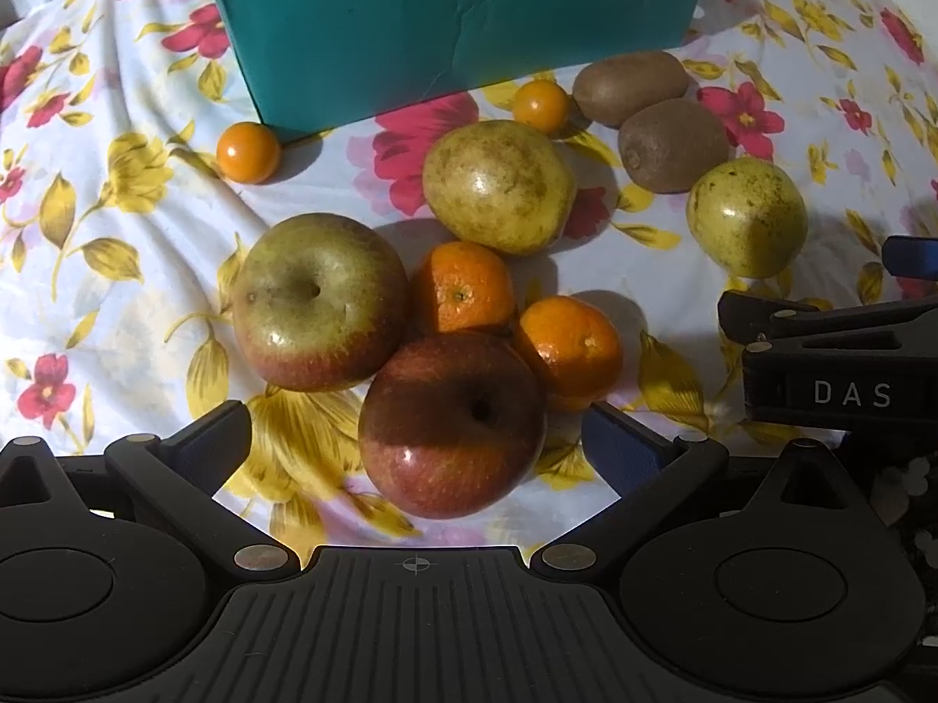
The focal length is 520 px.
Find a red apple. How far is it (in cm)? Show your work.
Position in the image: (453, 413)
Opposite edges: (359, 440), (543, 409)
Apparent span = sqrt((543 - 359)^2 + (440 - 409)^2) = 187 px
Physical span: about 6.3 cm
Distance = focal length * physical span / apparent span = 520 * 6.3 / 187 = 17.5 cm
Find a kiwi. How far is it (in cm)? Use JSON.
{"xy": [670, 142], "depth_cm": 22.4}
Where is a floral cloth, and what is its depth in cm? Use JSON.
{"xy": [54, 240], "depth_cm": 25.1}
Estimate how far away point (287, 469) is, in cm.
20.0
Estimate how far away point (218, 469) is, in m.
0.116
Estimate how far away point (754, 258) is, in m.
0.199
